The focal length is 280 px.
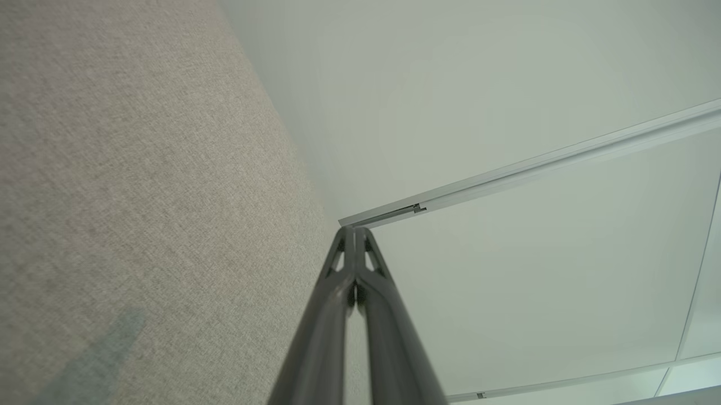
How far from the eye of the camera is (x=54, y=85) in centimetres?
12.6

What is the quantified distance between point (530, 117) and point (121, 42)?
603 mm

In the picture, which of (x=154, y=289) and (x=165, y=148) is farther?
(x=165, y=148)

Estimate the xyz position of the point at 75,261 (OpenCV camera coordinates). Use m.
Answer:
(-0.122, 0.029, 0.116)

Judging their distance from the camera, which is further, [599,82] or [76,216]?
[599,82]

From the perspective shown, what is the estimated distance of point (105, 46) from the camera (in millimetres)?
156

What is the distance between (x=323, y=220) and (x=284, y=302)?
14.3 centimetres

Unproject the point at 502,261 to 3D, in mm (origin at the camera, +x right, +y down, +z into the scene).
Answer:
(374, 172, 707)

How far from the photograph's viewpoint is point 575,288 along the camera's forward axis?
71.6 cm

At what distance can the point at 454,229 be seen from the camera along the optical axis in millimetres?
687

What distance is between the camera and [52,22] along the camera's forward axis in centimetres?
13.2

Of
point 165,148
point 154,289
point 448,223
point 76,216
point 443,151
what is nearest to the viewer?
point 76,216

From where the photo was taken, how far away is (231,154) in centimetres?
23.2

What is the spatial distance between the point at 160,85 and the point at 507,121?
1.829ft

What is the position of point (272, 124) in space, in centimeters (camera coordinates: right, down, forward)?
(-9.8, -8.2, 32.2)

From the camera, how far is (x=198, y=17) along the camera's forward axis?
0.833 feet

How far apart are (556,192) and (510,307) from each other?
37.7 centimetres

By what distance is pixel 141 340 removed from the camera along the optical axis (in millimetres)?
130

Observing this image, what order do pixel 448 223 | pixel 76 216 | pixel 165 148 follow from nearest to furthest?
pixel 76 216
pixel 165 148
pixel 448 223

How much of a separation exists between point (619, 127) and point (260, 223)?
669 mm

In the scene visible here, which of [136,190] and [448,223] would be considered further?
[448,223]

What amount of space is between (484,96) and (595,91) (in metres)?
0.197

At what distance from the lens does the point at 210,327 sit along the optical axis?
0.542ft
